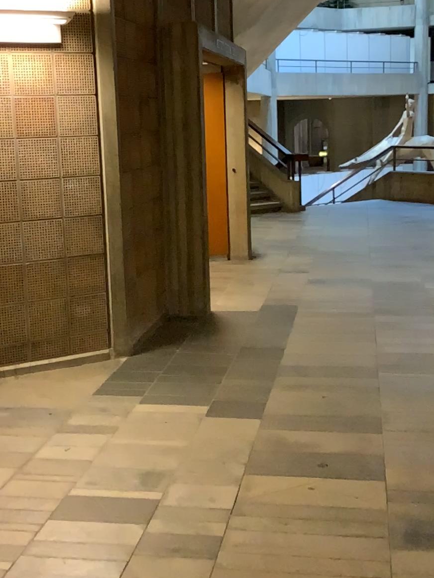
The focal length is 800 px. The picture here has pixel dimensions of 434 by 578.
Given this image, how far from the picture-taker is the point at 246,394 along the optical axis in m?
4.48

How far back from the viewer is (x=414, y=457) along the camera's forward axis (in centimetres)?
360

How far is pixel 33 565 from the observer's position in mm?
2899

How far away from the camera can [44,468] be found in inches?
144

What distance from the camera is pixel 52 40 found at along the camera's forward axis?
4.68 meters

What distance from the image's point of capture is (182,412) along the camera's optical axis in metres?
4.24

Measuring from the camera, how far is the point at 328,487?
336 centimetres

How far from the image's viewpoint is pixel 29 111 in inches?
186

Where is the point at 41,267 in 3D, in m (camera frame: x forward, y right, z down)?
(4.92, -1.09, -0.14)

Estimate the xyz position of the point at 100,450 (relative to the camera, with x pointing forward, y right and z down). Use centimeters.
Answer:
(382, -55, 75)

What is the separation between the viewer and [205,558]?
114 inches
